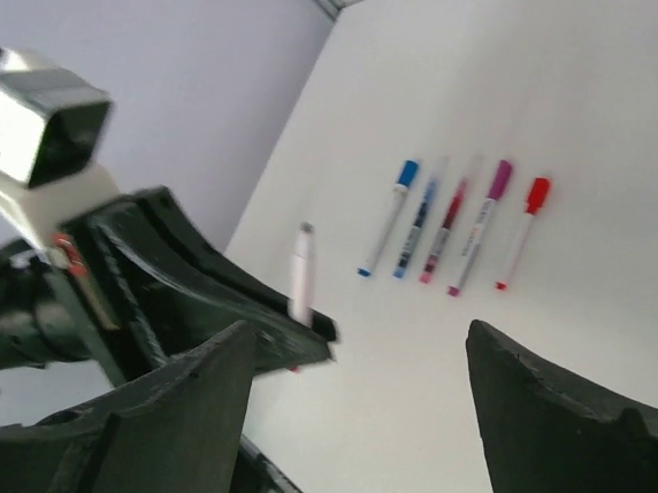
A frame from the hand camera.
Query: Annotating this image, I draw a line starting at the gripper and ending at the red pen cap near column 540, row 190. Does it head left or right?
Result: Right.
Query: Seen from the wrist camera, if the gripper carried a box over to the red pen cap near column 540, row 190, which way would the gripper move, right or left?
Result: Right.
